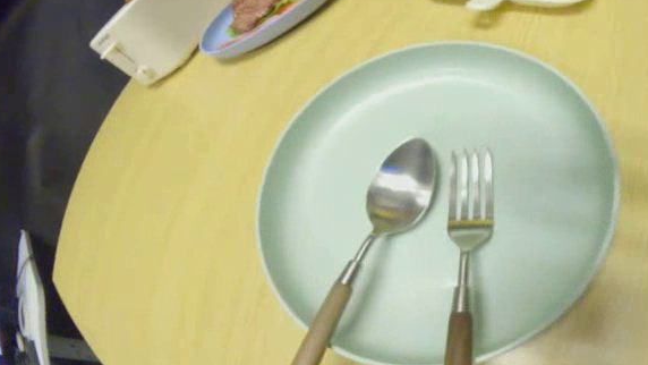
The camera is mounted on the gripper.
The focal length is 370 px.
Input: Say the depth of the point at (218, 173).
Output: The depth is 311 millimeters.
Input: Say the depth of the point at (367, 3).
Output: The depth is 339 millimeters.
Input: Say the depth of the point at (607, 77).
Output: The depth is 176 millimeters.
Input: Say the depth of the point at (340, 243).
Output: The depth is 209 millimeters.
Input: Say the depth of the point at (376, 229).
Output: The depth is 191 millimeters.
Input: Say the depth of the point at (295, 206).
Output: The depth is 237 millimeters.
